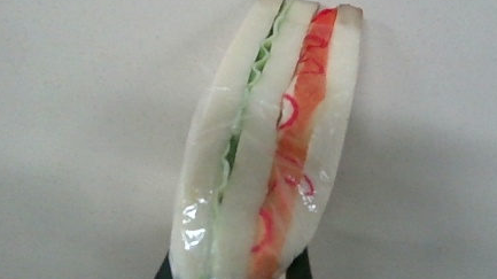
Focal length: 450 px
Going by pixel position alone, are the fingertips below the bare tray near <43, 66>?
Yes.
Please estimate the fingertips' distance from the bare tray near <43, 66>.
4.9 inches from the fingertips.
